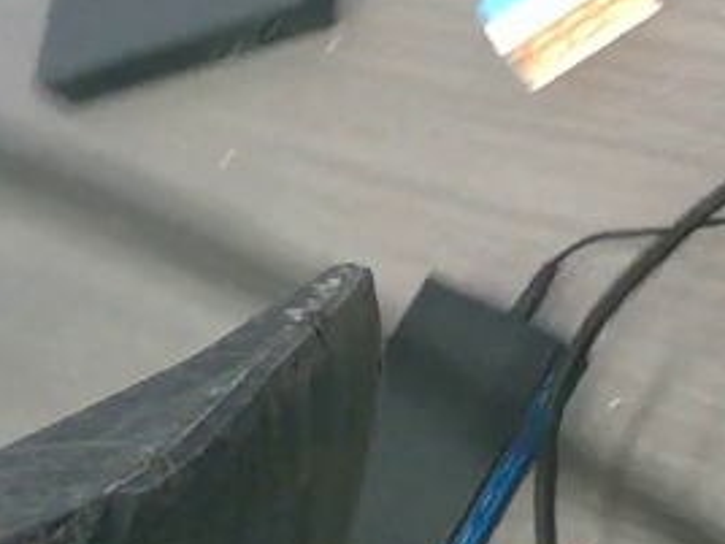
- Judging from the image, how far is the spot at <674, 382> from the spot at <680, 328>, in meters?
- 0.020 m
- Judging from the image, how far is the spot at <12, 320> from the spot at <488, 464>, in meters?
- 0.276 m
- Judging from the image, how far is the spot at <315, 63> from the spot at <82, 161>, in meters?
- 0.130 m
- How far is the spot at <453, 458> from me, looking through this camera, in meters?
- 0.418 m
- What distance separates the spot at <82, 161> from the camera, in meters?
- 0.619 m
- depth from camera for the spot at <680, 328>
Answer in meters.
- 0.415 m
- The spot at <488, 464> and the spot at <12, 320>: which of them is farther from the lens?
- the spot at <12, 320>
